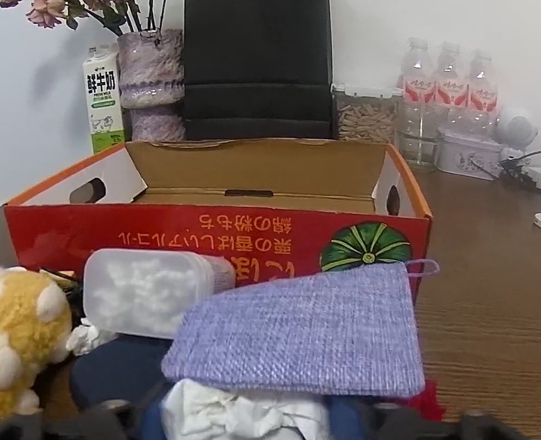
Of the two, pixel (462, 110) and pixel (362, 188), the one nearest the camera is pixel (362, 188).
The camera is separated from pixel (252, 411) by 134 mm.
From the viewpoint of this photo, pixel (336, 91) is 639 mm away.
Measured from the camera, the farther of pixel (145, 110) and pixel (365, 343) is pixel (145, 110).
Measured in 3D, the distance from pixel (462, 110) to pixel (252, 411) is 678 mm.
